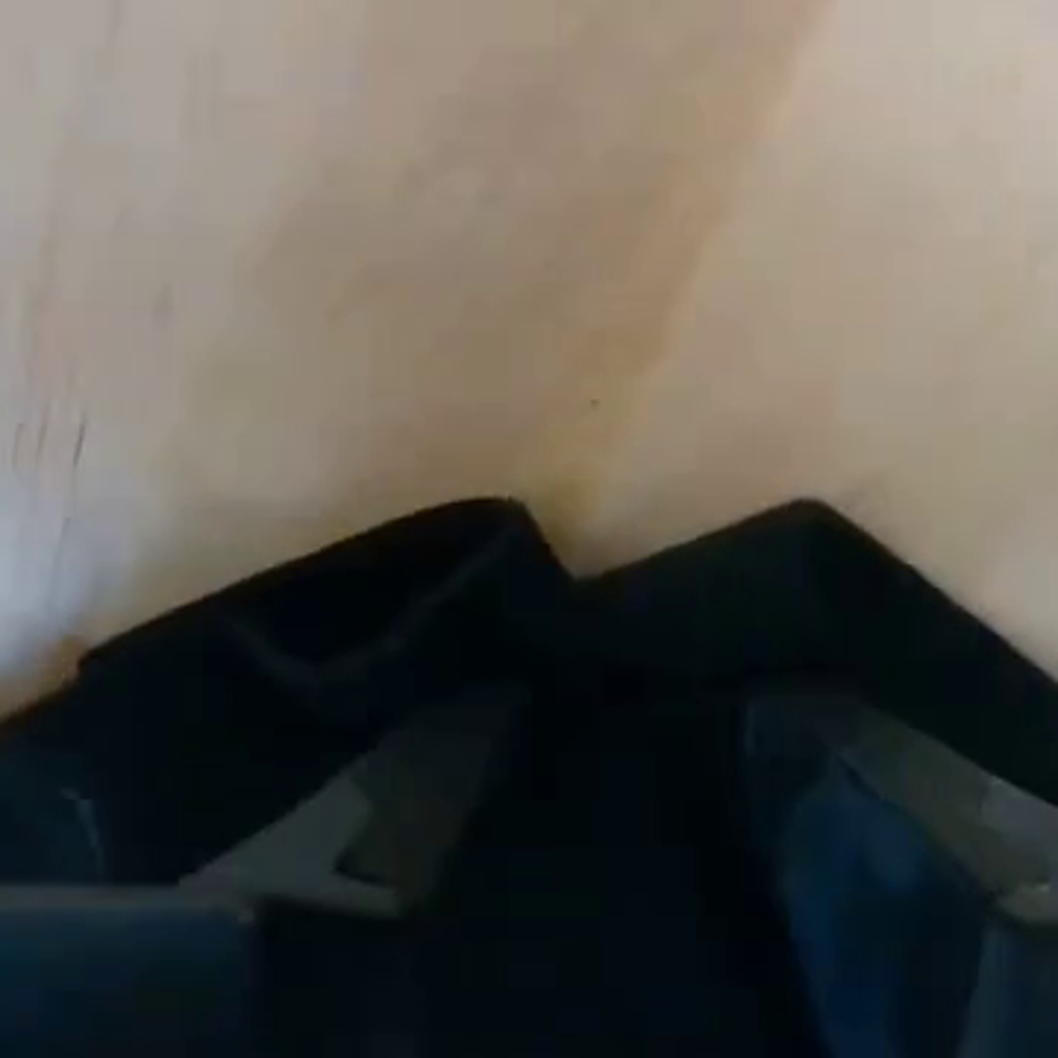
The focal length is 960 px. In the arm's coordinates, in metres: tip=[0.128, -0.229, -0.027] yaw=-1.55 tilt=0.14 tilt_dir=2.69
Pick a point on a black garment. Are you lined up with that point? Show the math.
Black garment: at (498, 659)
Where the gripper would land: (649, 704)
Error right in the picture ~ -0.016 m
Error up in the picture ~ 0.011 m
Picture right, in the arm's axes = (cos(yaw), sin(yaw)) = (cos(-1.55), sin(-1.55)) = (0.021, -1.000)
Picture up, in the arm's axes = (-sin(yaw), cos(yaw)) = (1.000, 0.021)
Move = error right * picture right + error up * picture up = -0.016 * (0.021, -1.000) + 0.011 * (1.000, 0.021) = (0.011, 0.016) m
Goal = tip + move = (0.128, -0.229) + (0.011, 0.016) = (0.139, -0.213) m
Length of the move = sqrt(0.011**2 + 0.016**2) = 0.019 m
Lined up (within 0.02 m)? 0.019 < 0.02, so yes
